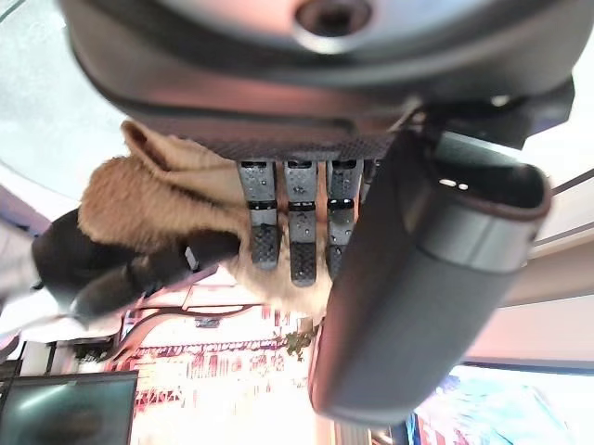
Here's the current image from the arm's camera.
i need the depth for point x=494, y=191 5.4cm
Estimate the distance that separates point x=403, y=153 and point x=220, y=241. 13.9cm
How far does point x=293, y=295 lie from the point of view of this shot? 15.7cm
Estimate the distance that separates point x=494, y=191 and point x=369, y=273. 3.0cm
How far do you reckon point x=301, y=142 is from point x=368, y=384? 6.7cm
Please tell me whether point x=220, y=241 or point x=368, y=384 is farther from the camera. point x=220, y=241
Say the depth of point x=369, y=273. 6.7cm
